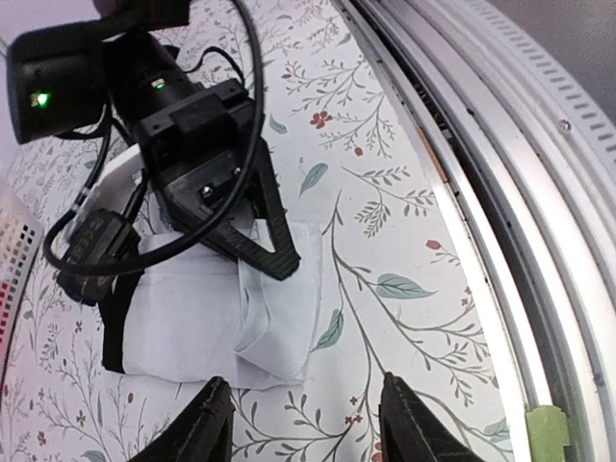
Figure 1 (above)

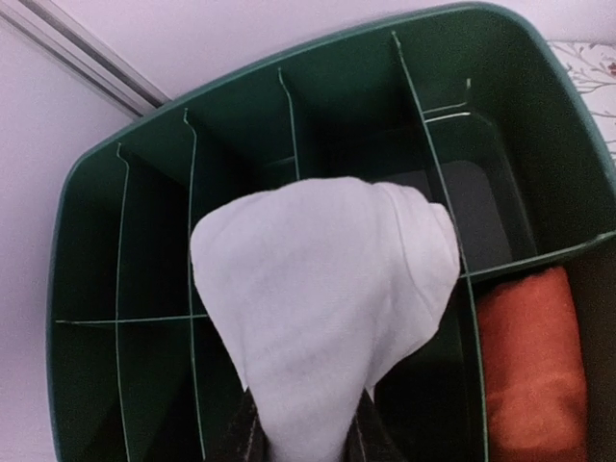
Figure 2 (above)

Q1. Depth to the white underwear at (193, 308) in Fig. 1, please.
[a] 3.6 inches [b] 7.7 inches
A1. b

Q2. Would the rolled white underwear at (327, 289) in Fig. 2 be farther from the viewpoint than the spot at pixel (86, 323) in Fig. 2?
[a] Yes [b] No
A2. b

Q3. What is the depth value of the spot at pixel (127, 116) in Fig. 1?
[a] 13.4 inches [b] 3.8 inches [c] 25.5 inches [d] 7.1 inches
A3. d

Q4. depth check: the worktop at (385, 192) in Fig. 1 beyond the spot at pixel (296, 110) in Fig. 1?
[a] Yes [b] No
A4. b

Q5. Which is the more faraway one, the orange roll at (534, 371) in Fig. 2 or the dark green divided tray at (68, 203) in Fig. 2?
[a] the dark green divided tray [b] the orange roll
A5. a

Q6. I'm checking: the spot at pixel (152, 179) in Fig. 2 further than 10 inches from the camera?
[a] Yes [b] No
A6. b

